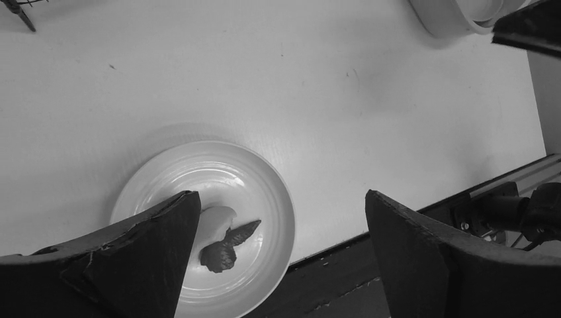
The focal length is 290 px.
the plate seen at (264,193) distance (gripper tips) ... 209 millimeters
